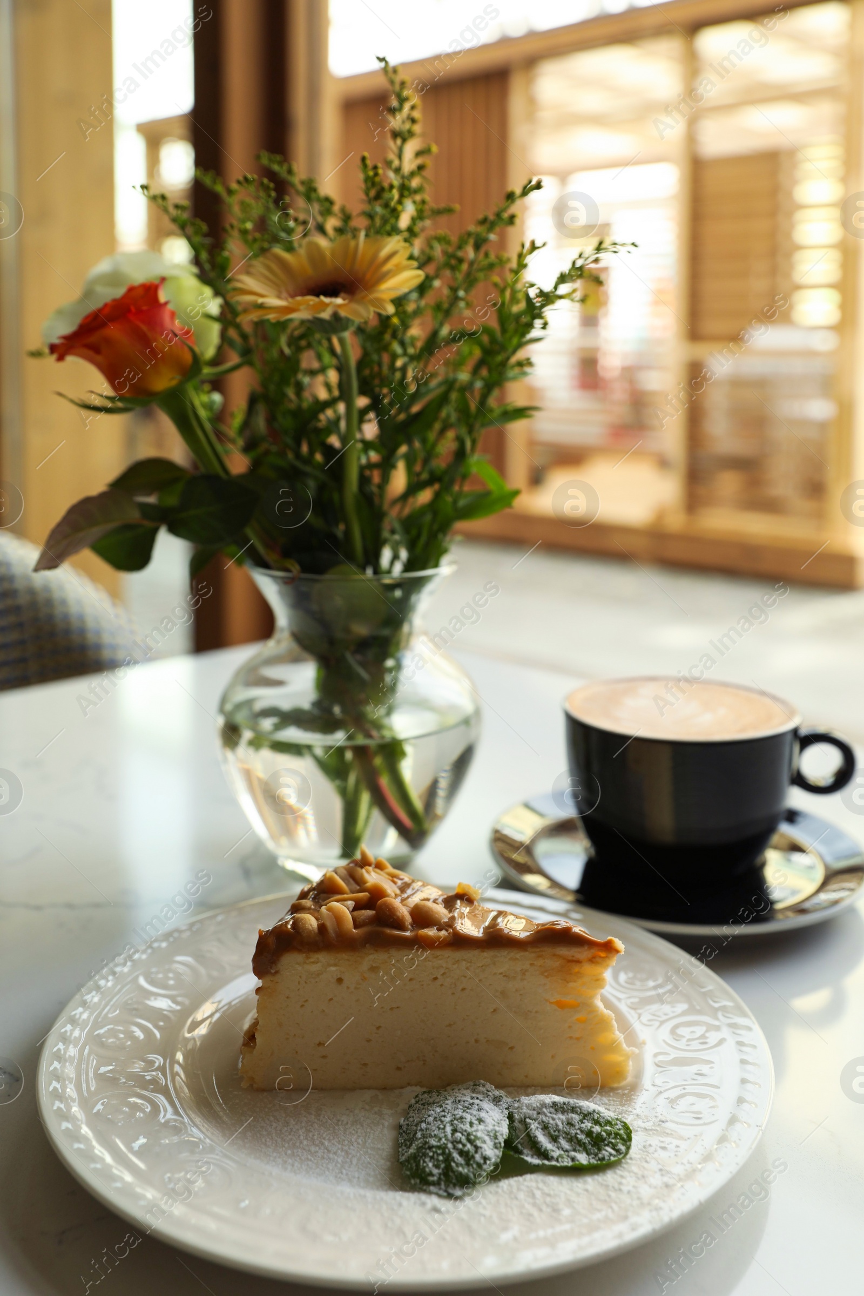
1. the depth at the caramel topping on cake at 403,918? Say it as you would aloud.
fifty-six centimetres
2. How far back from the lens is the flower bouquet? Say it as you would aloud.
sixty-seven centimetres
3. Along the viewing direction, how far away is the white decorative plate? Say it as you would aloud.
fifty-two centimetres
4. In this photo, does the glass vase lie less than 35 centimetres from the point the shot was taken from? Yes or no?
no
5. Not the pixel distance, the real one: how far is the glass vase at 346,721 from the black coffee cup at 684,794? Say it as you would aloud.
thirteen centimetres
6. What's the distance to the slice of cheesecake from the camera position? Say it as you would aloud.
fifty-six centimetres
